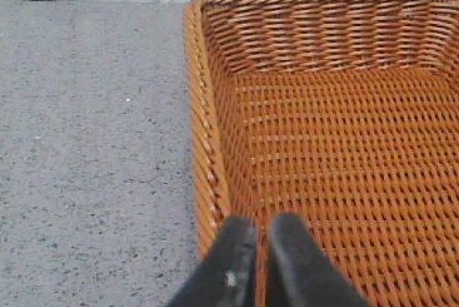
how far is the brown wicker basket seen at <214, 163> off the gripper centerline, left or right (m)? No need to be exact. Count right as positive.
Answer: -0.02
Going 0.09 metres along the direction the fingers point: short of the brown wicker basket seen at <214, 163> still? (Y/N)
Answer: Y
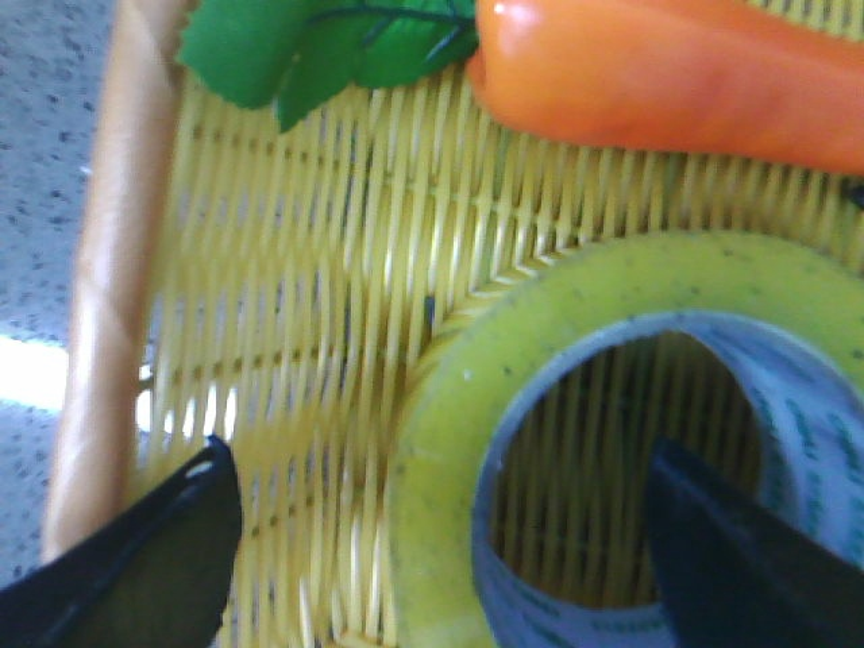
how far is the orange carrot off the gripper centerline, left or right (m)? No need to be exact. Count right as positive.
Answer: +0.05
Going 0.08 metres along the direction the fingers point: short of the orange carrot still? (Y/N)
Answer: N
